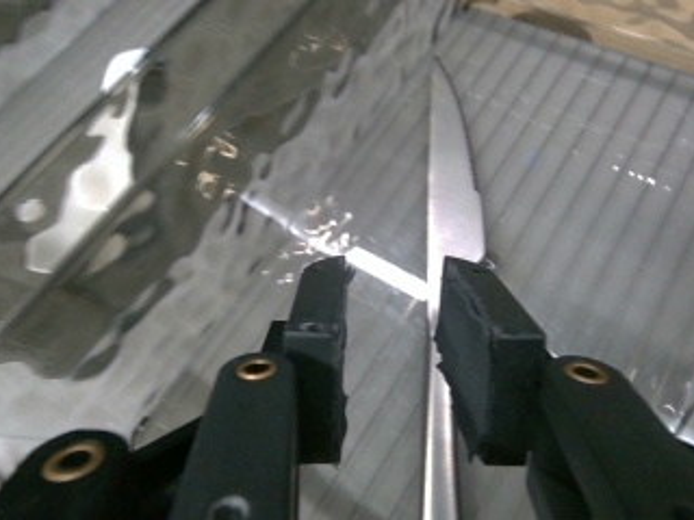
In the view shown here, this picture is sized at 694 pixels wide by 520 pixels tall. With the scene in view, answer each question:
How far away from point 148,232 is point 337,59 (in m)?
0.089

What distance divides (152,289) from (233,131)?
0.052 metres

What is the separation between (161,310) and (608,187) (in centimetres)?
16.8

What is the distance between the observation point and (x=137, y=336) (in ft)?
0.472

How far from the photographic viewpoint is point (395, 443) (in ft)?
0.504

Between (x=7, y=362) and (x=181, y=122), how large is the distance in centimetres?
8.9

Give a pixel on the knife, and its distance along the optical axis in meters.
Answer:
(452, 204), 0.182 meters

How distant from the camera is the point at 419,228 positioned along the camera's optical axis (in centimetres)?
18.4

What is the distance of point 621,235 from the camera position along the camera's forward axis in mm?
173

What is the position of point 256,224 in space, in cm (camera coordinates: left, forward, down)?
(3.2, 17.0, -1.3)

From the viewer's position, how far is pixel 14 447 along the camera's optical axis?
0.116 metres

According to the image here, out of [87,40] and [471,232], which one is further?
[87,40]

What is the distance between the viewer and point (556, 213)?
0.180 meters

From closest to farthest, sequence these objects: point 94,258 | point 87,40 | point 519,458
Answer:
point 519,458 → point 94,258 → point 87,40

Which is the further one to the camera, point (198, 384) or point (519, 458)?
point (198, 384)

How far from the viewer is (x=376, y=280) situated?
177 mm

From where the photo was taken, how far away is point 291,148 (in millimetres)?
166

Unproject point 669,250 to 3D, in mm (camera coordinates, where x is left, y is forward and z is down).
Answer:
(-115, 168, -4)
